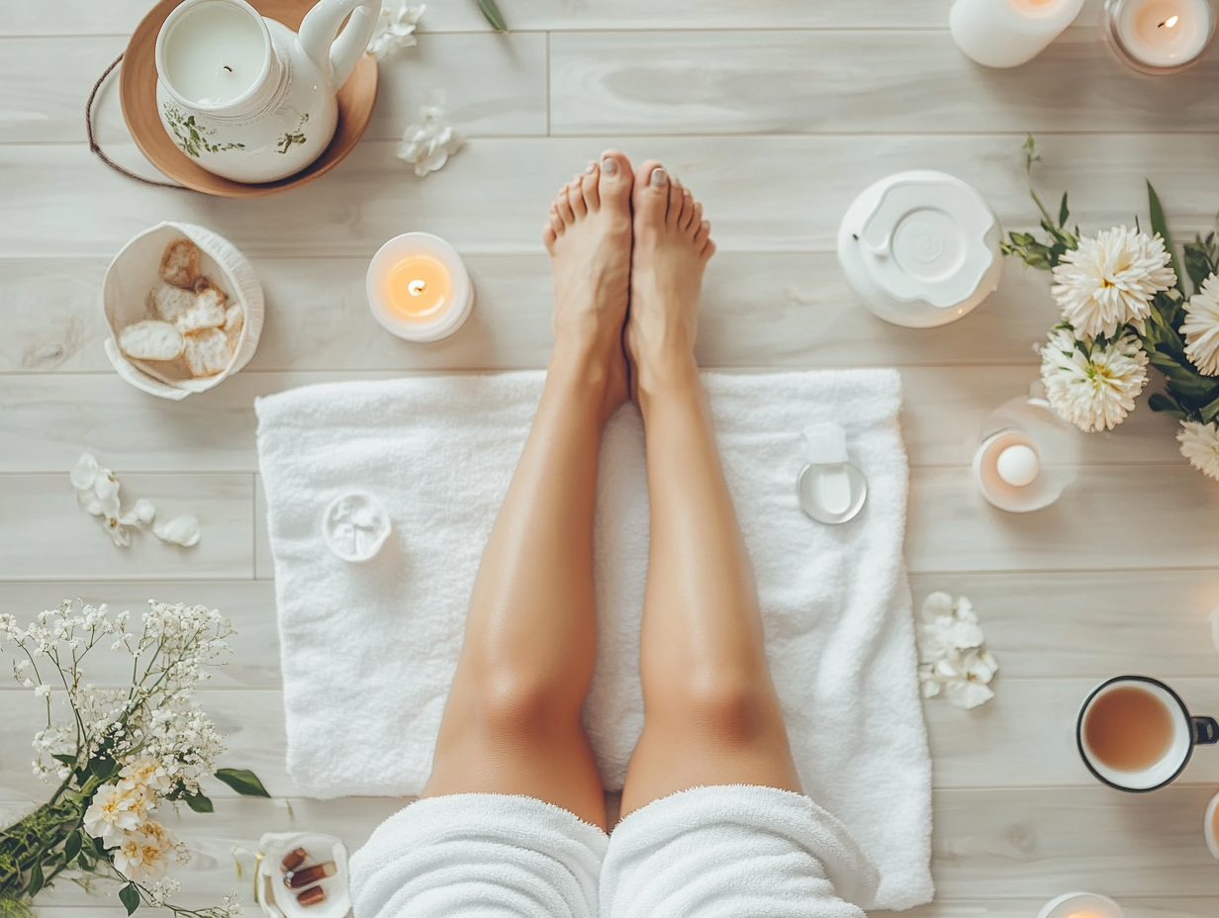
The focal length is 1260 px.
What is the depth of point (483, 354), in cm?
107.4
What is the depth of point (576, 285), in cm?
104.9
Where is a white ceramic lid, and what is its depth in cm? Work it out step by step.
Location: (929, 240)
Edge pixels: (901, 177), (957, 304)
Span in the image = sqrt((957 - 901)^2 + (304 - 177)^2) = 139 px
Real span ≈ 11.1 cm
Distance = focal length * real span / span in the image = 1260 * 11.1 / 139 = 100.6 cm
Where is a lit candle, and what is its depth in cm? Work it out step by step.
Location: (420, 288)
Edge pixels: (389, 240), (448, 334)
Span in the image = sqrt((448 - 389)^2 + (334 - 240)^2) = 111 px
Real span ≈ 9.2 cm
Distance = focal length * real span / span in the image = 1260 * 9.2 / 111 = 104.4 cm
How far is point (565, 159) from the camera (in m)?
1.08
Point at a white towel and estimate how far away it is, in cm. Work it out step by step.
Location: (446, 527)
Edge pixels: (271, 531), (909, 634)
Span in the image = sqrt((909 - 271)^2 + (634 - 531)^2) = 646 px
Real span ≈ 54.0 cm
Distance = focal length * real span / span in the image = 1260 * 54.0 / 646 = 105.3 cm
